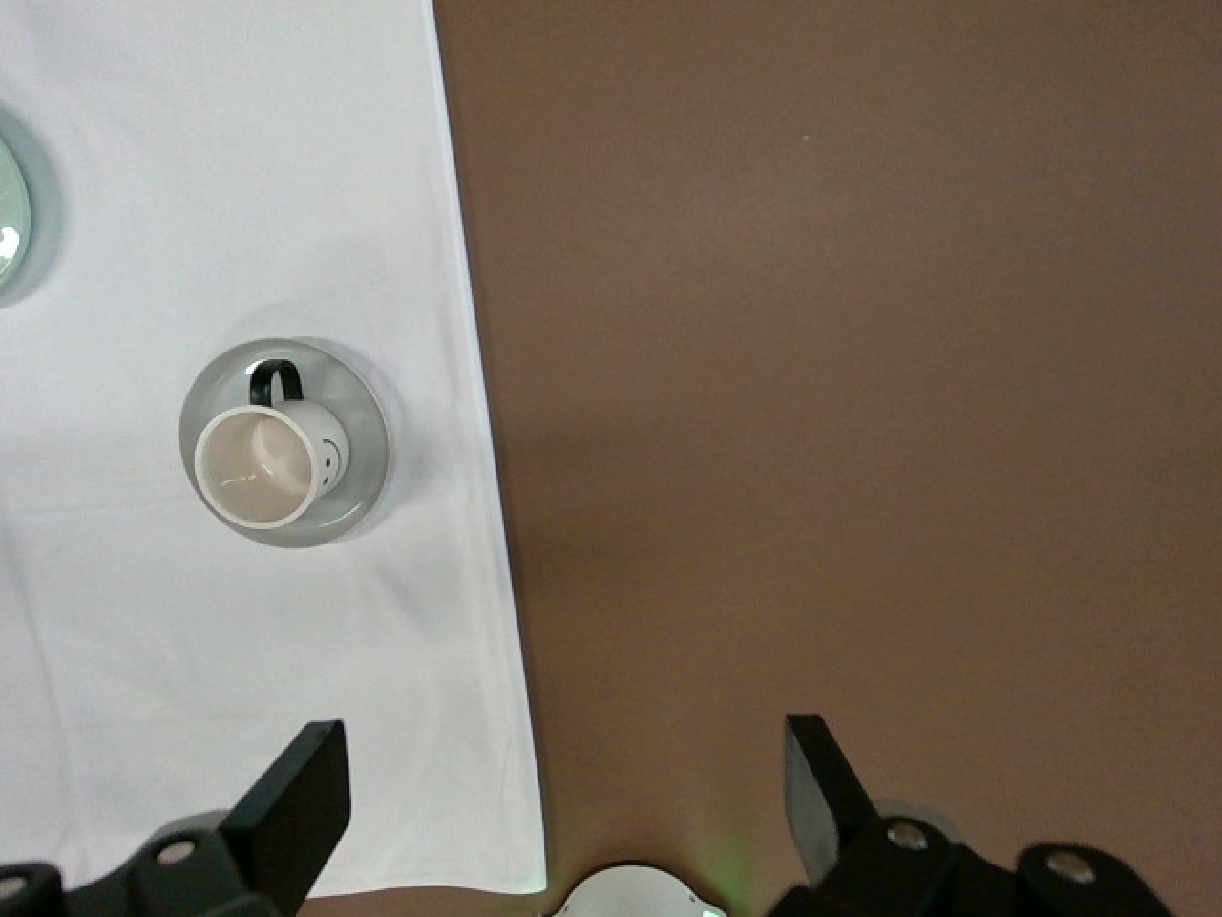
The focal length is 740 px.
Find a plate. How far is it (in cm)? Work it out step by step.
Location: (329, 381)
Edges: (180, 443), (388, 443)
Apparent span = 388 - 180 = 208 px
Actual span ≈ 17.9 cm
Depth = focal length · actual span / apparent span = 740 · 17.9 / 208 = 63.7 cm
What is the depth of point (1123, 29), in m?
0.563
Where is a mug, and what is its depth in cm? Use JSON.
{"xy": [270, 457], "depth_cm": 63.9}
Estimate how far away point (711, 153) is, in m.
0.591
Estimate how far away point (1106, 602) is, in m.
0.648
